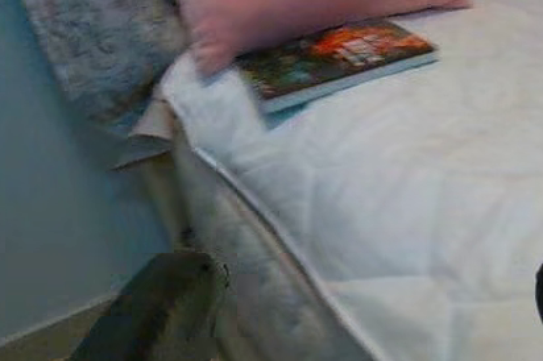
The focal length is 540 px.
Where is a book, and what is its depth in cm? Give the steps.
Pixel: (309, 67)
Opposite edges: (252, 85), (418, 35)
Apparent size = √((418 - 252)² + (85 - 35)²) = 173 px
Physical size ≈ 19.8 cm
Distance = focal length × physical size / apparent size = 540 × 19.8 / 173 = 61.8 cm
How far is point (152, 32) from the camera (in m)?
0.688
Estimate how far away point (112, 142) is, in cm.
77.0
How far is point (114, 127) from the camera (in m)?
0.740
